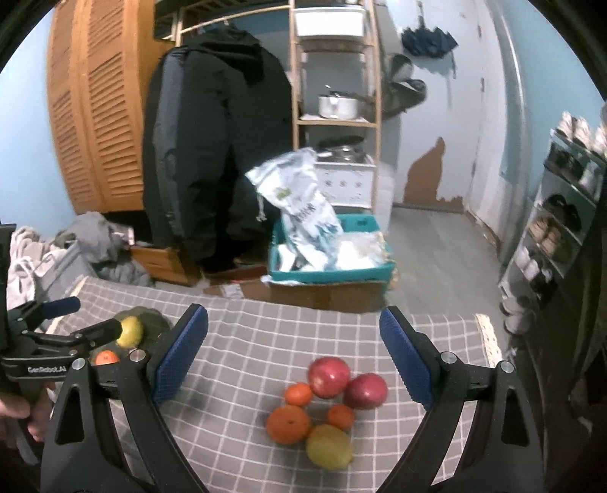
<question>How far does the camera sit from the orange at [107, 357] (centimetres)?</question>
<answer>32.8</answer>
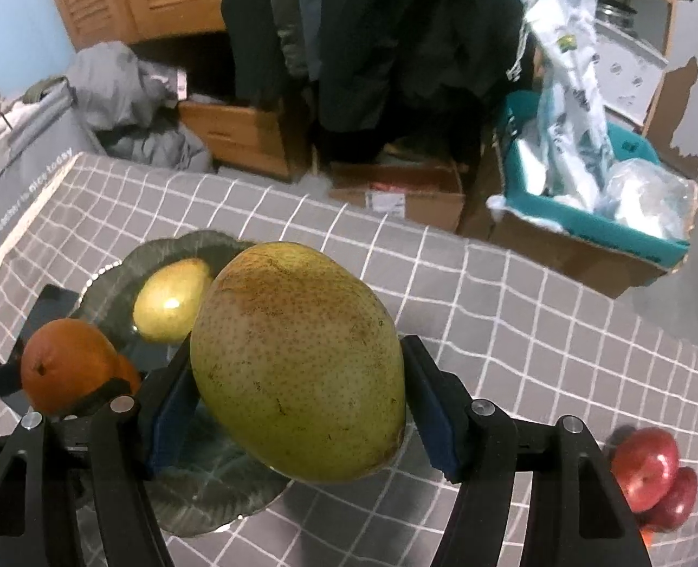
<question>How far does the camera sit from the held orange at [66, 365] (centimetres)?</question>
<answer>11.6</answer>
